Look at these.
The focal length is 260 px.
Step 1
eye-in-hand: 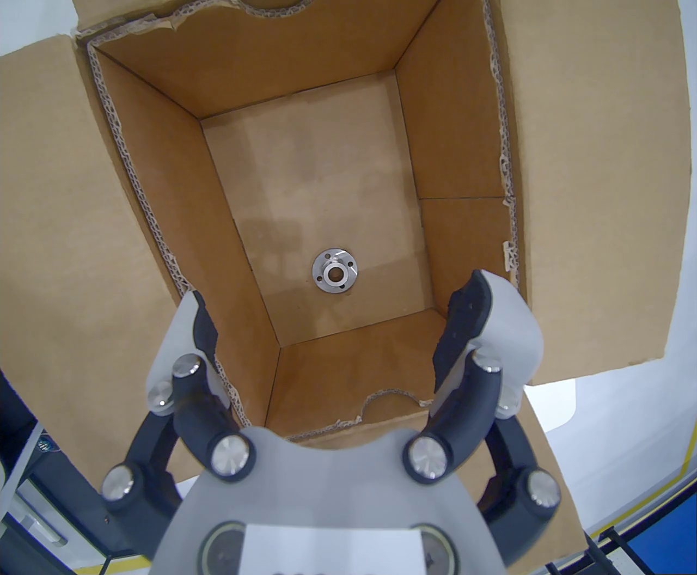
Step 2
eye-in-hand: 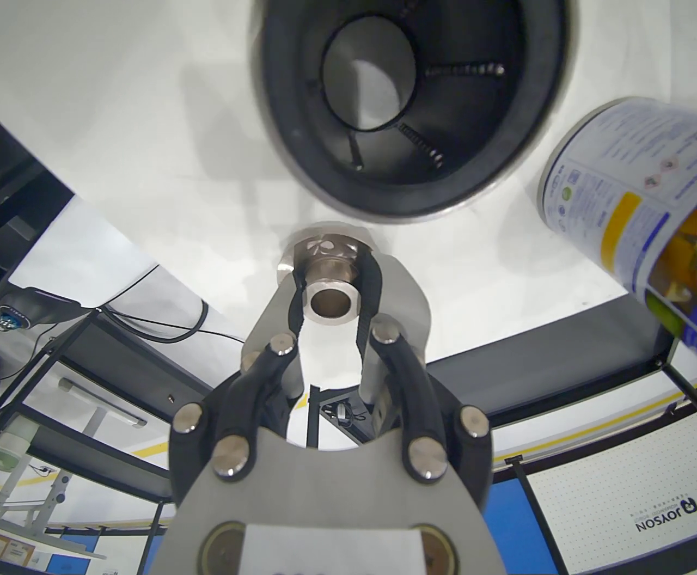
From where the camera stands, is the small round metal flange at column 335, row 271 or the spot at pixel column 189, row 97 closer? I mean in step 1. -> The spot at pixel column 189, row 97 sits closer.
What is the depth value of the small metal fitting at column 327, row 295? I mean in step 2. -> Its depth is about 12.2 cm.
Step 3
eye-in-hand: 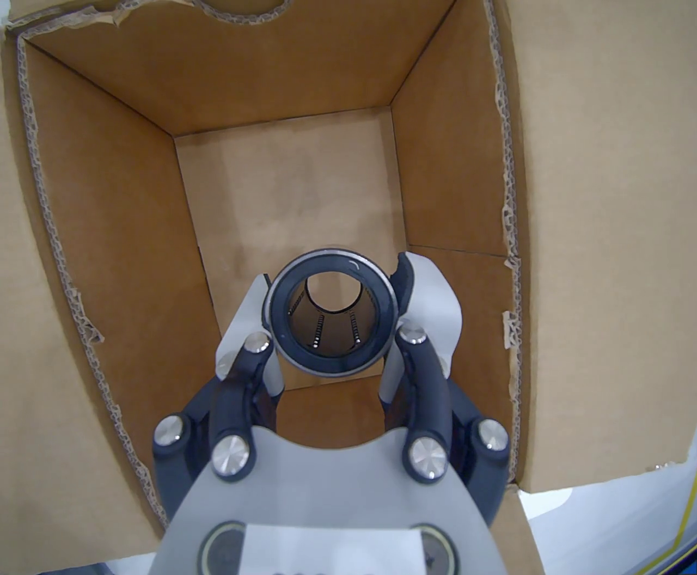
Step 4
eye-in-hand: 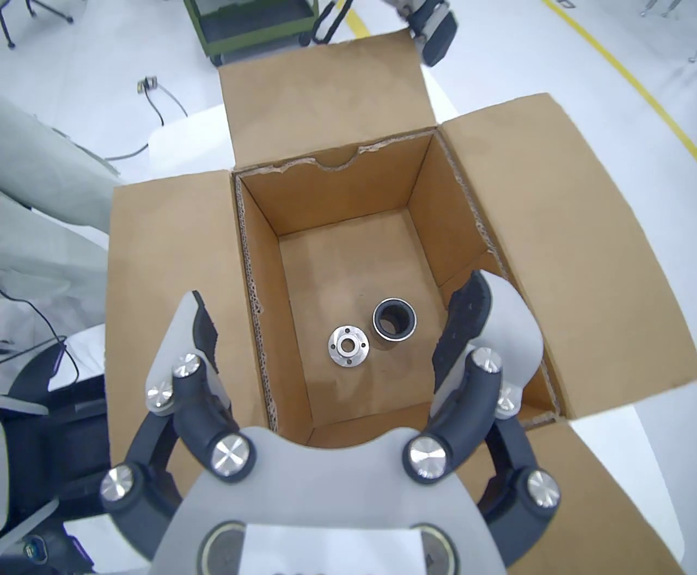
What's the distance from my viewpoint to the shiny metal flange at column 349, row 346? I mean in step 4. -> Roughly 36.6 cm.
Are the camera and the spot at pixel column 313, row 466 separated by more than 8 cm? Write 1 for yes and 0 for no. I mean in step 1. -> 0
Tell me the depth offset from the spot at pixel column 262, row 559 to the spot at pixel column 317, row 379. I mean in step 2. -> Looks like 17.8 cm.
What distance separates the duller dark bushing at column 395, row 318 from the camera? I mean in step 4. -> About 33.6 cm from the camera.
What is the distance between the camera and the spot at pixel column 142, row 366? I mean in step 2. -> Around 103.8 cm.
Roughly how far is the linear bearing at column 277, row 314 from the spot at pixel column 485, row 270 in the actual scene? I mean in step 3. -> About 12.8 cm.
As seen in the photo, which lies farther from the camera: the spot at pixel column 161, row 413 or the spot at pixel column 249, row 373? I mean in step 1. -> Farther: the spot at pixel column 249, row 373
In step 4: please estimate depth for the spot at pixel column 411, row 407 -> I'd estimate 32.9 cm.
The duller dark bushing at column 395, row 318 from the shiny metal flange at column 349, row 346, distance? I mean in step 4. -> Around 7.8 cm.
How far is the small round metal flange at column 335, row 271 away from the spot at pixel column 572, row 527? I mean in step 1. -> Around 30.1 cm.
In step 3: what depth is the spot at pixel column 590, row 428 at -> It's about 13.8 cm away.
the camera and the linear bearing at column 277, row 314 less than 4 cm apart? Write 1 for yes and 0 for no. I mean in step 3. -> 0
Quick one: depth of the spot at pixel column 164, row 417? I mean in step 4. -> The camera is 8.0 cm from the spot at pixel column 164, row 417.
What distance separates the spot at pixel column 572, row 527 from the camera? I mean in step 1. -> It's roughly 15.9 cm from the lens.
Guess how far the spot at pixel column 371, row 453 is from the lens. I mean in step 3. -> It's about 5.7 cm away.
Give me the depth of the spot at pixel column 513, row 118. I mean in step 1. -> Roughly 14.8 cm.
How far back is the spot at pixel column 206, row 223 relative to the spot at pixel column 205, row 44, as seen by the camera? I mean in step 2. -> Around 4.4 cm deeper.
